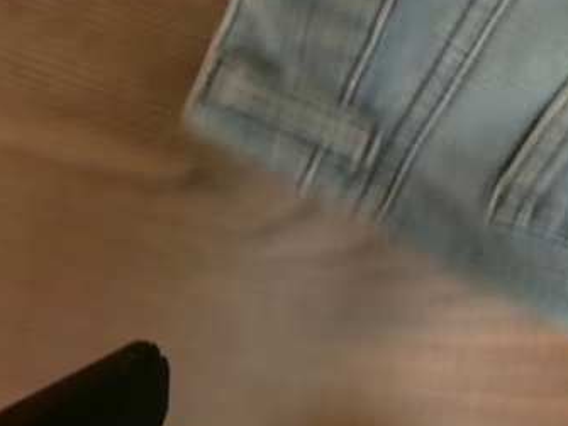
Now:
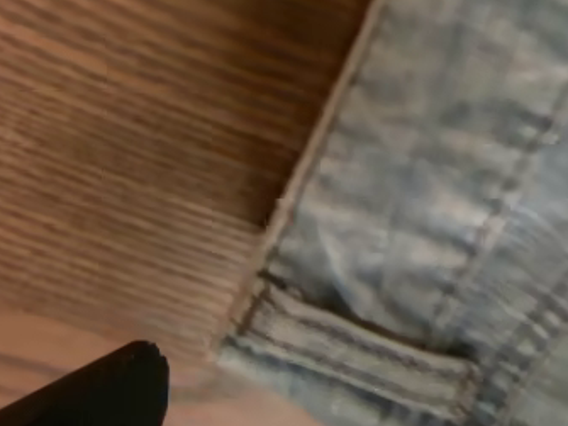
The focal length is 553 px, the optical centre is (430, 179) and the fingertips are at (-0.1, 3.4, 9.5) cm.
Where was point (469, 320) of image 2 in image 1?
[373, 90]
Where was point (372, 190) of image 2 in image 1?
out of view
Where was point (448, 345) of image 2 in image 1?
[359, 110]
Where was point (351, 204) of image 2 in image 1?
out of view
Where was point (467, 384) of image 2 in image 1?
[374, 139]
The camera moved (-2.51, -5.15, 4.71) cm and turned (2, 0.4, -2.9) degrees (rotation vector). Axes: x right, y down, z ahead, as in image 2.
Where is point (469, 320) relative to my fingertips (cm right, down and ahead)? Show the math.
In image 1: (373, 90)
Lens distortion: small
Without the rotation = (373, 90) rotated by (-2, -0.4, 2.9) degrees = (373, 107)
Disparity in y = 107 − 320 = -213 px
Pixels from centre = 107 − 179 = -72 px
Depth = (focal length × move down − pixels from centre × move ahead) / disparity = (553 × (-5.15) − (-72) × 4.71) / (-213) = (-2847.95 − (-339.12)) / (-213) = -2508.83 / (-213) = 11.8 cm
Right of the camera = (x − centre x) × depth / focal length = (469 − 430) × 11.8 / 553 = 0.8 cm
Down from the camera = (y − centre y) × depth / focal length = (320 − 179) × 11.8 / 553 = 3.0 cm
From the fingertips = (right, down, depth) − fingertips = (0.8, 3.0, 11.8) − (-0.1, 3.4, 9.5) = (0.9, -0.4, 2.3) cm
If I closed now, would that point be between the fingertips? no
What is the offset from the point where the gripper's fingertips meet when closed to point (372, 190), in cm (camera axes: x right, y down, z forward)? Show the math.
In image 1: out of view, so can't triangulate
Estimated depth ≈ 10.7 cm
Right of the camera = (x − centre x) × depth / focal length = (372 − 430) × 10.7 / 553 = -1.1 cm
Down from the camera = (y − centre y) × depth / focal length = (190 − 179) × 10.7 / 553 = 0.2 cm
From the fingertips = (right, down, depth) − fingertips = (-1.1, 0.2, 10.7) − (-0.1, 3.4, 9.5) = (-1.0, -3.2, 1.2) cm
If I closed now, would that point be between the fingertips? no
